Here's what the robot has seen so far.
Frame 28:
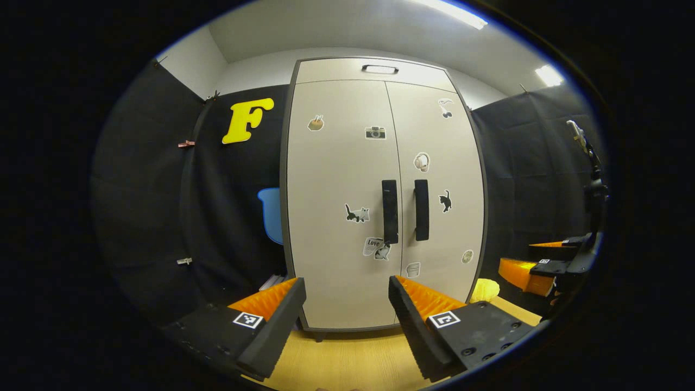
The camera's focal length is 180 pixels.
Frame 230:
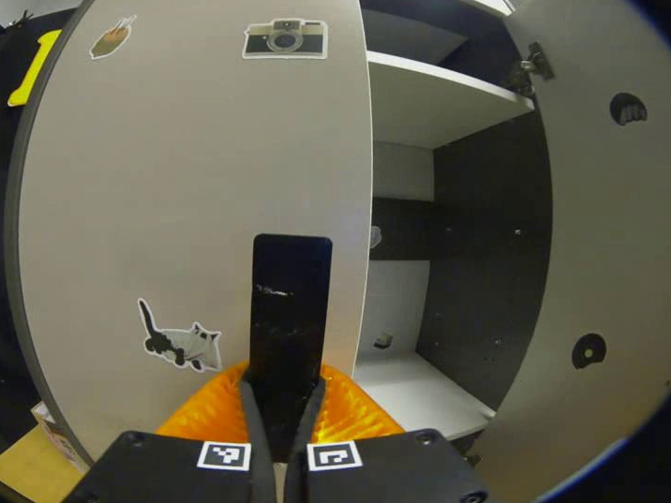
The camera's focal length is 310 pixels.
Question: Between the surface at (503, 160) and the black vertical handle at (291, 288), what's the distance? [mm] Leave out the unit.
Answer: 354

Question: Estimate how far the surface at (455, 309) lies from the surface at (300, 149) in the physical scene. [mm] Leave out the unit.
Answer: 404

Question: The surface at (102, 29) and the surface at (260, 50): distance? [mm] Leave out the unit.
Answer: 149

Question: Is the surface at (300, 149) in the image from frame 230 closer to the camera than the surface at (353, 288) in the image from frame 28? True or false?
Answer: true

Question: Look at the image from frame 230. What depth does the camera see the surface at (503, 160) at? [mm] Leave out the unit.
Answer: 336

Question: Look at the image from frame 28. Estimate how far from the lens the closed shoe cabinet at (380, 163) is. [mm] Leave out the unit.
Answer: 373

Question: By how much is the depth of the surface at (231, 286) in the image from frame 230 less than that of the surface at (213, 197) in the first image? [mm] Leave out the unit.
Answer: 554

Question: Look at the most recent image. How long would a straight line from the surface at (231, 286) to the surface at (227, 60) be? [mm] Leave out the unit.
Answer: 162

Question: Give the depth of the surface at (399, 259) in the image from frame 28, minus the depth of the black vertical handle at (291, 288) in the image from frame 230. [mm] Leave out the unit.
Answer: 241

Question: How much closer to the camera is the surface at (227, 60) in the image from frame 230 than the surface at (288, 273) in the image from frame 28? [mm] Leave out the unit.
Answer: 221

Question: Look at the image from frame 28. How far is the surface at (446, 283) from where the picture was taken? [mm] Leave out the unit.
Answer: 369

